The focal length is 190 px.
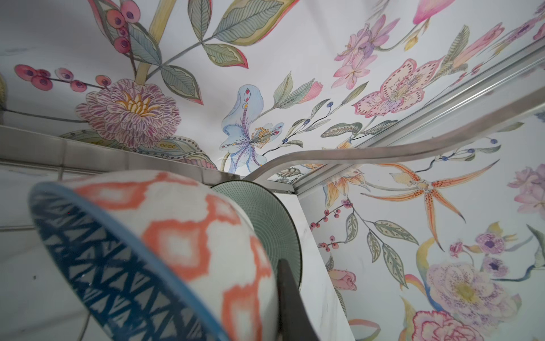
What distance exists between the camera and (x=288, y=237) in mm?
135

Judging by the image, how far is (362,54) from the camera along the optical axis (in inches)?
10.11

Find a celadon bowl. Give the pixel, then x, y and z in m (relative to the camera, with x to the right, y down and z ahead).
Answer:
(265, 218), at (0.000, 0.041, 0.148)

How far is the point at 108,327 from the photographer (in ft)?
0.338

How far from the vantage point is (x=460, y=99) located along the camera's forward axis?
413 mm

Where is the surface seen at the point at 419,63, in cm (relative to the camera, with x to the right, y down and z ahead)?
(25.3, -14.9, 30.9)

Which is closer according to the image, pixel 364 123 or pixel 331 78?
pixel 331 78

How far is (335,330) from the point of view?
0.359m

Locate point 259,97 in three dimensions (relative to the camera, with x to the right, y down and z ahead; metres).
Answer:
(-0.008, -0.081, 0.261)

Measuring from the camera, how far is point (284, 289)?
0.071 m

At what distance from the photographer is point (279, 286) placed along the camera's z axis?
7.4 cm

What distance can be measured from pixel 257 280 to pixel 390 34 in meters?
0.307

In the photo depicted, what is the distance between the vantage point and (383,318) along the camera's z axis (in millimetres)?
441

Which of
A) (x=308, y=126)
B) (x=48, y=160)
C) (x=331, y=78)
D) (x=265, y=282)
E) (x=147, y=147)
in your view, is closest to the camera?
(x=265, y=282)

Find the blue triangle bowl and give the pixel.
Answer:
(118, 266)

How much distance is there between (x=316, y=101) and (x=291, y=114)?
43 millimetres

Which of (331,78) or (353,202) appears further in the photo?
(353,202)

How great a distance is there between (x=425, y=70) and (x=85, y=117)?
488mm

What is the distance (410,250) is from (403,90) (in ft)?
1.087
